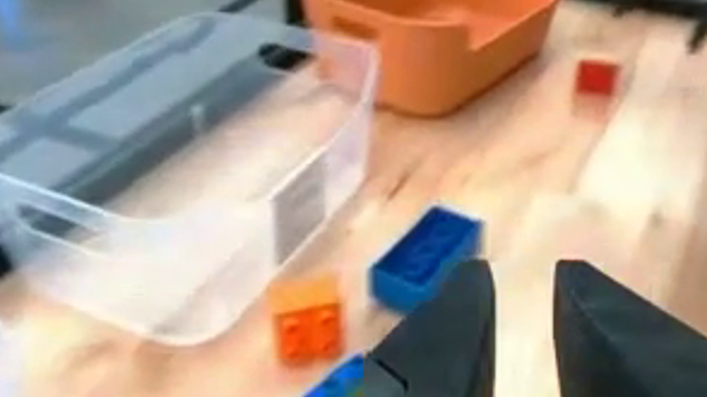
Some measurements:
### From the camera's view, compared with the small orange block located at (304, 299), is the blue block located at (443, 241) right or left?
Right

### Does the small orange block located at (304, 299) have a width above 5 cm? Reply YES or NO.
NO

